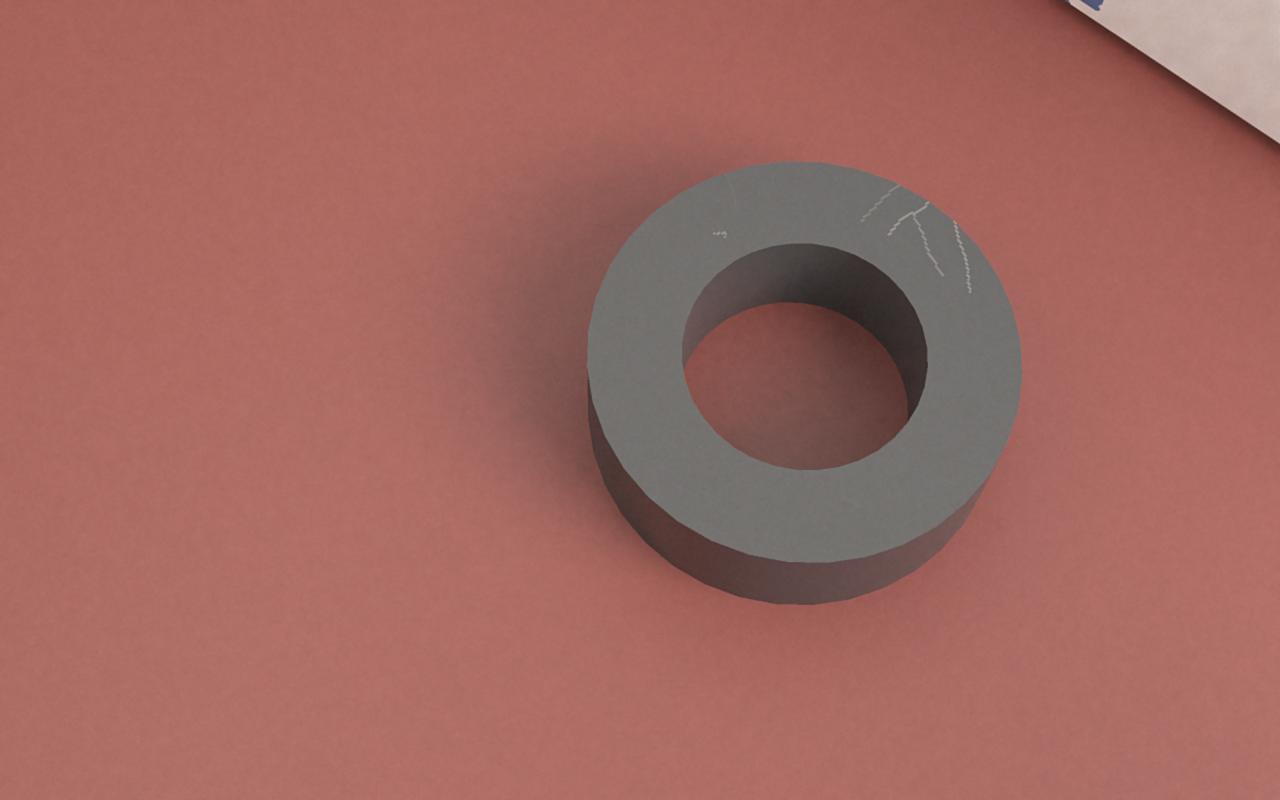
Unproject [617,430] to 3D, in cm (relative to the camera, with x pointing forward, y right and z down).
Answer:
(26.5, -0.3, 0.4)

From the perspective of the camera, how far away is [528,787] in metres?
0.267

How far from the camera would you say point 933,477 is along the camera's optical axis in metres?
0.264

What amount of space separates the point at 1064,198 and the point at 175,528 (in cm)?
13.4

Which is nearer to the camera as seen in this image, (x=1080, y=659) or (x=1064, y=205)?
(x=1080, y=659)

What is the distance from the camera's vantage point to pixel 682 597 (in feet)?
0.909

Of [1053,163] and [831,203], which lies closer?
[831,203]

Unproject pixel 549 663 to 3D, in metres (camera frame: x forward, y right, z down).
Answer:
(0.273, -0.012, 0.035)

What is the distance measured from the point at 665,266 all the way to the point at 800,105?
4.5 cm

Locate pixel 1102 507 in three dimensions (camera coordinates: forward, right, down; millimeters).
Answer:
(283, 63, 15)

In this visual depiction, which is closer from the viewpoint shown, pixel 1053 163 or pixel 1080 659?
pixel 1080 659

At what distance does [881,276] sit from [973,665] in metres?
0.053

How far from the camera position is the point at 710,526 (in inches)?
10.27

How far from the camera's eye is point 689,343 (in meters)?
0.284

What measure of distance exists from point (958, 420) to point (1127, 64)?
74 millimetres

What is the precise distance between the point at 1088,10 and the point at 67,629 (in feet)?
0.556

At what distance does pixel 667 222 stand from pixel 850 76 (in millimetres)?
48

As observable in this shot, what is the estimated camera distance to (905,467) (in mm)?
264

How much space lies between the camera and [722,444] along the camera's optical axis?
0.265m

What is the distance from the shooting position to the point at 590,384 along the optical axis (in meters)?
0.268

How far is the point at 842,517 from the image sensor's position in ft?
0.858
